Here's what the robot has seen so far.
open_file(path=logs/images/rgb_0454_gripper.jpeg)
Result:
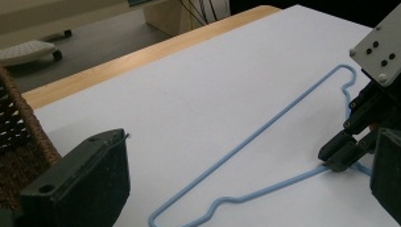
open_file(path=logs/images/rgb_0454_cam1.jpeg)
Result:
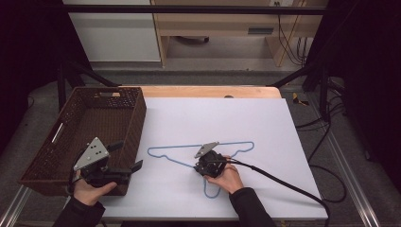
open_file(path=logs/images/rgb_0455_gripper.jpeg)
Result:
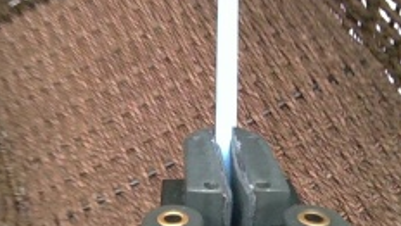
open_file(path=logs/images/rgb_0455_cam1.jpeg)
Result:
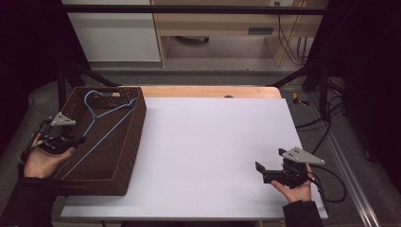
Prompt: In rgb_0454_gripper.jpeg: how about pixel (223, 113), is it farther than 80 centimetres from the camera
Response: no

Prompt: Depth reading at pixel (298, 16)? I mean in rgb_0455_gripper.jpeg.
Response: 27.4 centimetres

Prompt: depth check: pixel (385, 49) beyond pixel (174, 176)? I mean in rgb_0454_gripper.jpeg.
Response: no

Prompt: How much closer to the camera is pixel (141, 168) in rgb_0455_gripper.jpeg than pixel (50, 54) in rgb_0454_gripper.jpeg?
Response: 159.2 centimetres

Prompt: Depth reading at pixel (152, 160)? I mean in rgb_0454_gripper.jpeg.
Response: 33.4 centimetres

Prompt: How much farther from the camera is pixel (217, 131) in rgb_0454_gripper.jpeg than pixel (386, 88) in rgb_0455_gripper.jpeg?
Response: 12.1 centimetres

